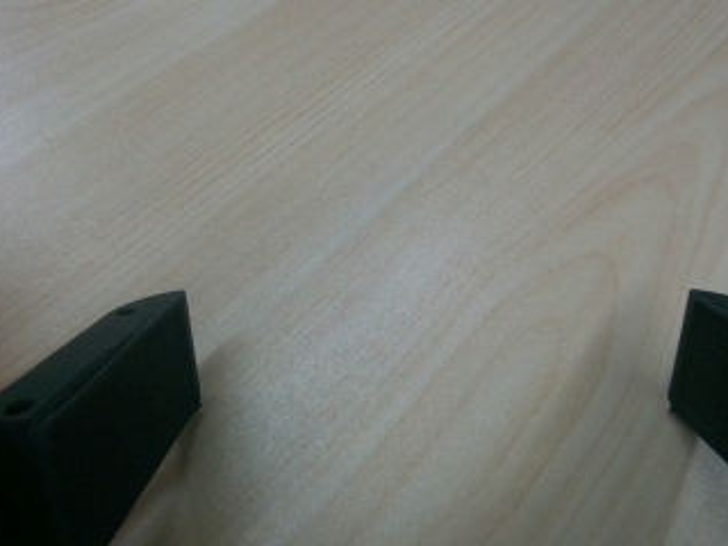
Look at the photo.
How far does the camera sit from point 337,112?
Approx. 5.3 in.
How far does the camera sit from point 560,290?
Approx. 4.2 in.
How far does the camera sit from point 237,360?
Approx. 4.0 in.
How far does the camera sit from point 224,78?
Approx. 5.7 in.
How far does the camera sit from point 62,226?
Approx. 4.7 in.
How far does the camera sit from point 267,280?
Approx. 4.3 in.
